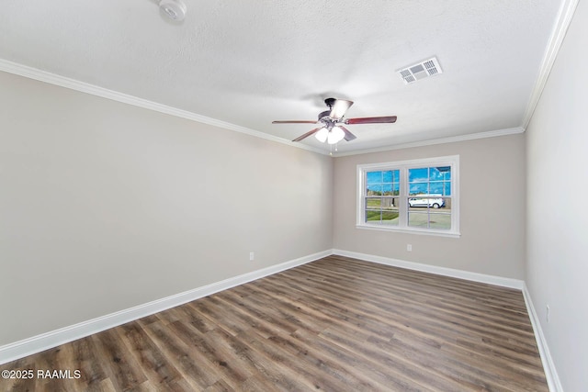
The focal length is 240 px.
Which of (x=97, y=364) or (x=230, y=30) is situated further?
(x=97, y=364)

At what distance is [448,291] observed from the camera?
12.0ft

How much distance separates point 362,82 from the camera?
7.86 ft

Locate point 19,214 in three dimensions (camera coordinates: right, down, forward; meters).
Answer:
(-2.49, 0.17, 2.19)

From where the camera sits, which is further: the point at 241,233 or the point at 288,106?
the point at 241,233

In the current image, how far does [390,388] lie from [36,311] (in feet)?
10.4

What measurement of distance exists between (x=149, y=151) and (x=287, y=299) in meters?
2.66

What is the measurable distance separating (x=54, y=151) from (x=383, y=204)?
5.32 metres

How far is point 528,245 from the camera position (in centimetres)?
333

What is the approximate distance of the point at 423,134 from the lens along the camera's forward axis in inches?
165

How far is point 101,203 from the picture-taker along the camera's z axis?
262 cm

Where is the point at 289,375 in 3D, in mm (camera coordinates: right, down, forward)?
(-33, 1447, 1936)

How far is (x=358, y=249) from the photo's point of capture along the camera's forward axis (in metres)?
5.56

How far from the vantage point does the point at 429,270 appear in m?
4.59

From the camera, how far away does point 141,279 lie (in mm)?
2904

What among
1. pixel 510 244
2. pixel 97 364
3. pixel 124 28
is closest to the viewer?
pixel 124 28

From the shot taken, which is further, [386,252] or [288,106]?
[386,252]

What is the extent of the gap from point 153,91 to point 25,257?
2000 millimetres

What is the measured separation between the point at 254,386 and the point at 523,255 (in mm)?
4365

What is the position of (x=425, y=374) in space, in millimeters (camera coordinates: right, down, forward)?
(1071, 1448, 1956)

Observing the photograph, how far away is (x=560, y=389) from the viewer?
1.61 m

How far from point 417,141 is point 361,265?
8.90 ft

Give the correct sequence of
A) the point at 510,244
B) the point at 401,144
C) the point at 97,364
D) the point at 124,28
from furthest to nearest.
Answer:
1. the point at 401,144
2. the point at 510,244
3. the point at 97,364
4. the point at 124,28
